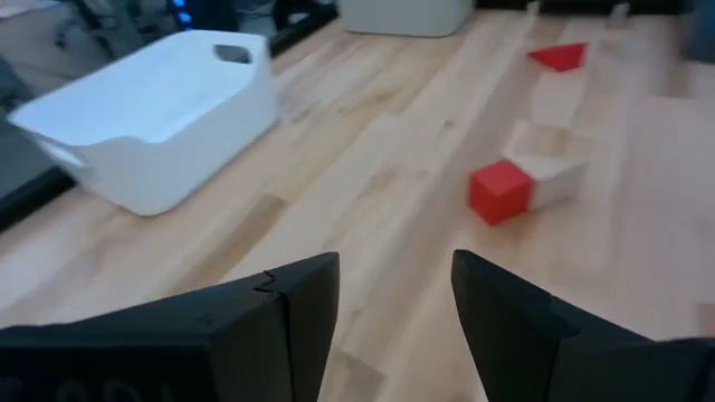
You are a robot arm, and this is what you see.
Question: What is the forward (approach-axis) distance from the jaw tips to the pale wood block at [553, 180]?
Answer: Ignoring sideways offset, the pale wood block at [553, 180] is ahead of the fingertips along the gripper's pointing direction by 13.8 centimeters.

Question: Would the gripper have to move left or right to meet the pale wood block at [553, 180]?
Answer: With respect to the fingers, the pale wood block at [553, 180] is located on the right.

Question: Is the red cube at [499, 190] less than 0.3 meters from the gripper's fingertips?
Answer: Yep

